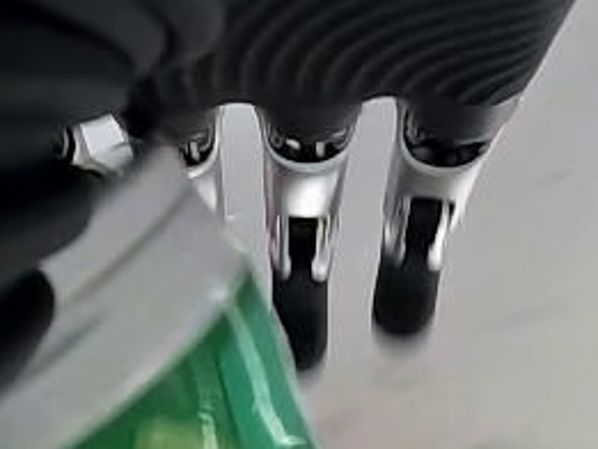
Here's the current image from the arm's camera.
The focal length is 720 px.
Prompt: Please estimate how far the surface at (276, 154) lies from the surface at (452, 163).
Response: Going straight from the surface at (276, 154) to the surface at (452, 163) covers 0.036 m.

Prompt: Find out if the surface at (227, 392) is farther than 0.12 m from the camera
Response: no

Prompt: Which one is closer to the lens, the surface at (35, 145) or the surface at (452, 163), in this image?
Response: In this photo, of the surface at (35, 145) and the surface at (452, 163), the one closer to the camera is the surface at (35, 145).

